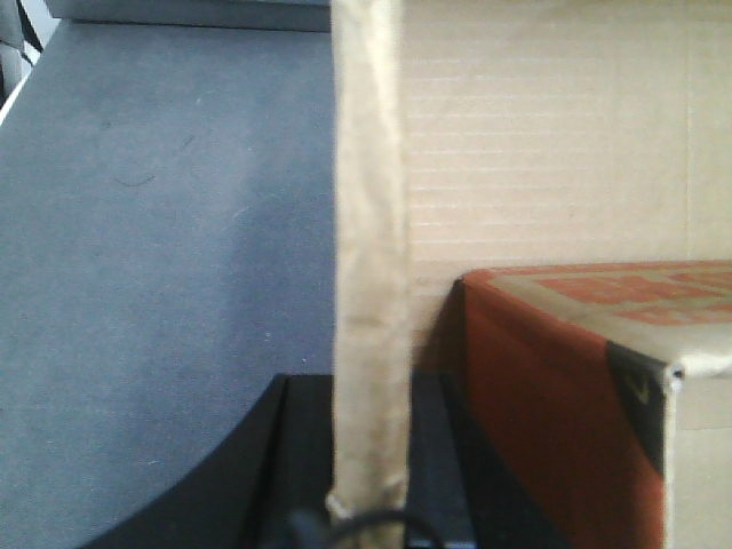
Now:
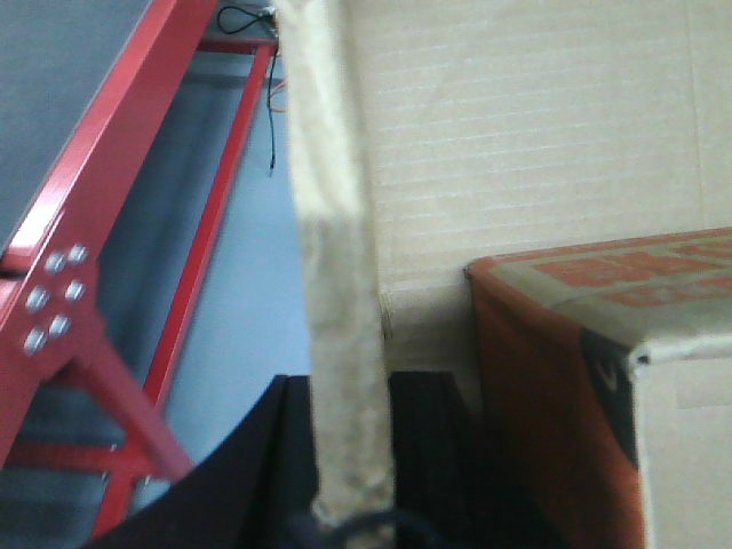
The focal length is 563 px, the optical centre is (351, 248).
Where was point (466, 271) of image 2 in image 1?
[459, 281]
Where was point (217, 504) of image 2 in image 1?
on the gripper
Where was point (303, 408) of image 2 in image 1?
on the gripper
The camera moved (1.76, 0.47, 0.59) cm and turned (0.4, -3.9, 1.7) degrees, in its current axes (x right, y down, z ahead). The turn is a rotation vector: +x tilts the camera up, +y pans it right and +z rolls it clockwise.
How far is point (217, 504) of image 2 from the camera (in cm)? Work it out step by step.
Match in image 1: it moves with the camera, so can't triangulate
Estimated depth ~ 6.8 cm
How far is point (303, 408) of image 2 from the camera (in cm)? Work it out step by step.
Match in image 1: it moves with the camera, so can't triangulate
Estimated depth ~ 9.5 cm
